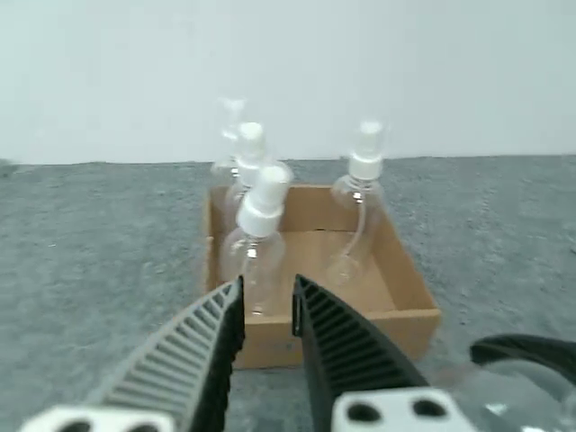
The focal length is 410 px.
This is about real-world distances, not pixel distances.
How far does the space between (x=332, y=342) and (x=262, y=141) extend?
0.174 meters

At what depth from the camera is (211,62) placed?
0.418m

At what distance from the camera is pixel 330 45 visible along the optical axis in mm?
425

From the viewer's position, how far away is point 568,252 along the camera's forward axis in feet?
1.305

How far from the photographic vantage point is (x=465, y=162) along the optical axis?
51.6 centimetres

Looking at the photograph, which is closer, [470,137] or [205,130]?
[205,130]

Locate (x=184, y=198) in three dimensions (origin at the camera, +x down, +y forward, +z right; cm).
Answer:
(-2.1, 41.3, -10.4)

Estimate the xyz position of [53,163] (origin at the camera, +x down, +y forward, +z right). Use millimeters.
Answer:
(-61, 450, -257)

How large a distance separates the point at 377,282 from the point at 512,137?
326 mm

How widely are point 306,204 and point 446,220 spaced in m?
0.151

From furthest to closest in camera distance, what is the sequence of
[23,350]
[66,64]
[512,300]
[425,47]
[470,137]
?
[470,137]
[425,47]
[66,64]
[512,300]
[23,350]

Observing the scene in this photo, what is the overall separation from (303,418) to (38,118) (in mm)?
389

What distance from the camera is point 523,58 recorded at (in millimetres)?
460

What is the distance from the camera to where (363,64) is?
444 millimetres

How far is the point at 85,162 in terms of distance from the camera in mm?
453

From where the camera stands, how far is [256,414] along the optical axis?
0.828 feet

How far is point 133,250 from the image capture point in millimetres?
353

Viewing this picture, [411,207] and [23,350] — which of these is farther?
[411,207]

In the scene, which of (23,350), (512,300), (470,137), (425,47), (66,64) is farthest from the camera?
(470,137)

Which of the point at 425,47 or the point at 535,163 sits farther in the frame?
the point at 535,163

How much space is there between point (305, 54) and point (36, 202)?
0.307 meters

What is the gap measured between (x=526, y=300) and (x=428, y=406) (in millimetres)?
335

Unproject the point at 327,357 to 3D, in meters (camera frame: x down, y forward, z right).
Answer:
(0.029, 0.084, 0.008)
